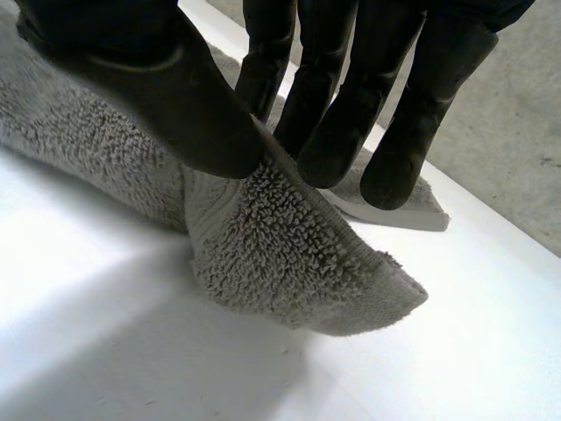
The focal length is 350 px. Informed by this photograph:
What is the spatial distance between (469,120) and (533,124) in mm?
89

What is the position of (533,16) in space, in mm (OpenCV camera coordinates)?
(373, -279, 499)

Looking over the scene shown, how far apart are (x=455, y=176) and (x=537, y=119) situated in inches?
5.63

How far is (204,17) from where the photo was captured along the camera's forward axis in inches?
26.34

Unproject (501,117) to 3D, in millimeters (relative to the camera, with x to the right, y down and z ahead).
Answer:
(361, -146, 550)

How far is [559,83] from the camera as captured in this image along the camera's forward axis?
50.3 centimetres

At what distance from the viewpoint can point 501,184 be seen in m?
0.574

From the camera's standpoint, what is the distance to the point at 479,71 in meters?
0.549

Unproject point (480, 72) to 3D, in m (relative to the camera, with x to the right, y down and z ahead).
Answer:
(0.326, -0.217, 0.549)

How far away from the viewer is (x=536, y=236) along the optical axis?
56.6cm

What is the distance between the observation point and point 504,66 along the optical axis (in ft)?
1.742

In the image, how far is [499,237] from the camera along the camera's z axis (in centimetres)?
48.5

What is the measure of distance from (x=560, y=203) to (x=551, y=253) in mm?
82

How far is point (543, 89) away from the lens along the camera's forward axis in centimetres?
51.5

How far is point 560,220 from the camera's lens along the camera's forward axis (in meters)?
0.545
